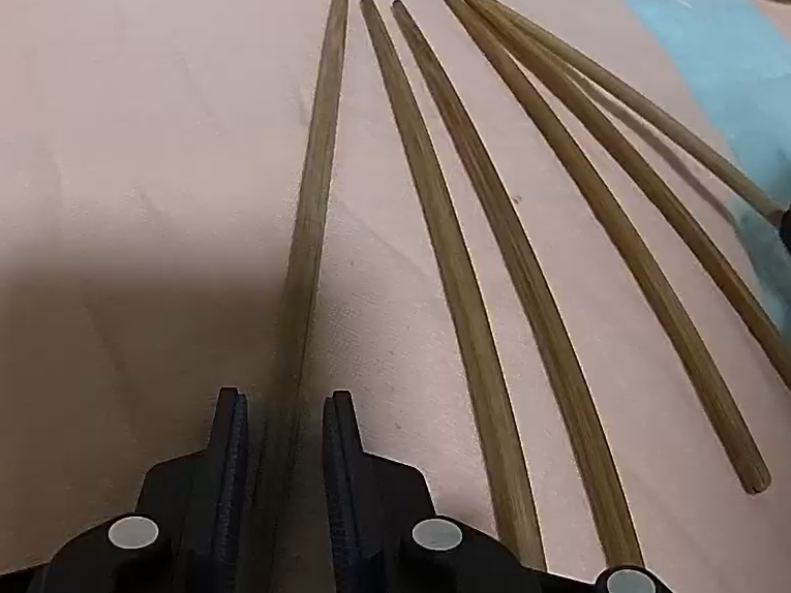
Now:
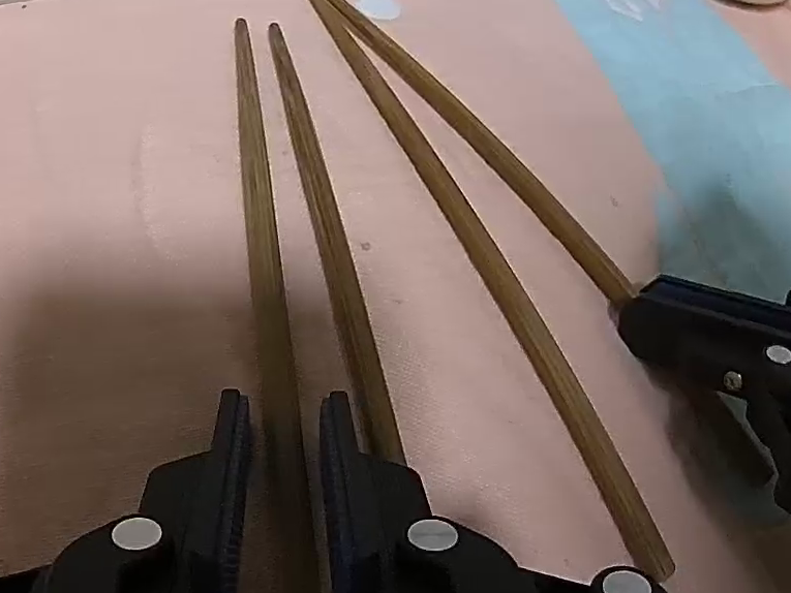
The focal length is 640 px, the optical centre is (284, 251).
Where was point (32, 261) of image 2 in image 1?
[225, 209]
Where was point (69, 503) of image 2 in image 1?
[305, 430]
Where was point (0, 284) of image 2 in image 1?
[197, 230]
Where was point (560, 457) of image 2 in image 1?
[685, 379]
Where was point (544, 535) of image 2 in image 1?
[682, 443]
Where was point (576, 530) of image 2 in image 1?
[704, 439]
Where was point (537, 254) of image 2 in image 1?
[645, 212]
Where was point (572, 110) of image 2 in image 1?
[651, 89]
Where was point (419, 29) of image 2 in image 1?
[514, 11]
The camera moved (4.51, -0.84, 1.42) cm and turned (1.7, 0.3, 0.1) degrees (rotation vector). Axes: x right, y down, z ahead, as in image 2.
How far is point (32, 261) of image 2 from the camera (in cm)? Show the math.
Same point in image 1: (225, 209)
Lens distortion: too large to triangulate
Depth by eye ≈ 14.6 cm
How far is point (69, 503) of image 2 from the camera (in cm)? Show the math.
Same point in image 1: (305, 430)
Lens distortion: too large to triangulate
Depth by eye ≈ 11.2 cm
